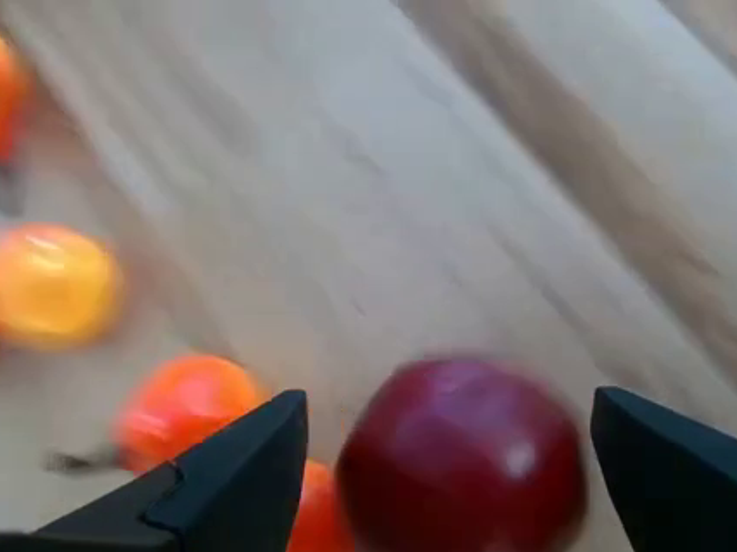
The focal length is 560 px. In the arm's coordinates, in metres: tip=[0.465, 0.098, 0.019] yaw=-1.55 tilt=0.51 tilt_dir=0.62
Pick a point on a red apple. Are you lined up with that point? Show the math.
Red apple: at (461, 476)
Going straight down, the gripper lands at: (461, 407)
Offset right in the image ≈ 0.003 m
Offset up in the image ≈ -0.011 m
Image right, in the arm's axes = (cos(yaw), sin(yaw)) = (cos(-1.55), sin(-1.55)) = (0.021, -1.000)
Image up, in the arm's axes = (-sin(yaw), cos(yaw)) = (1.000, 0.021)
Move = offset right · image right + offset up · image up = 0.003 · (0.021, -1.000) + (-0.011) · (1.000, 0.021) = (-0.011, -0.003) m
Goal = tip + move = (0.465, 0.098) + (-0.011, -0.003) = (0.454, 0.095) m
Distance to move = √((-0.011)² + (-0.003)²) = 0.011 m
Lined up (within 0.02 m)? 0.011 < 0.02, so yes
